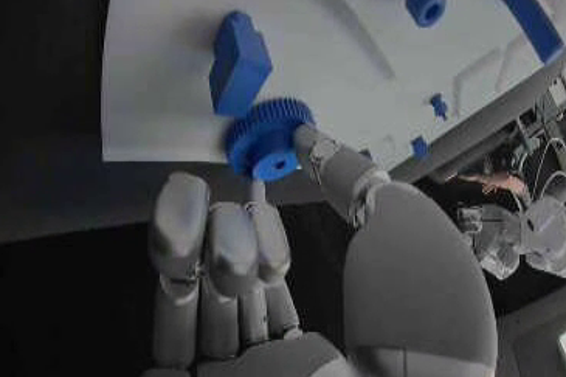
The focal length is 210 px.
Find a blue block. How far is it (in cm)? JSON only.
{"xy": [242, 64], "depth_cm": 5.3}
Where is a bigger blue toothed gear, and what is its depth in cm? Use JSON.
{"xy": [261, 145], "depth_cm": 11.5}
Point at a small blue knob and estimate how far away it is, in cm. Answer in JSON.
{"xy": [425, 2], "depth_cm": 4.8}
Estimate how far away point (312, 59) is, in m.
0.094
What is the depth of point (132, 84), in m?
0.062
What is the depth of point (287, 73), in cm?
9.7
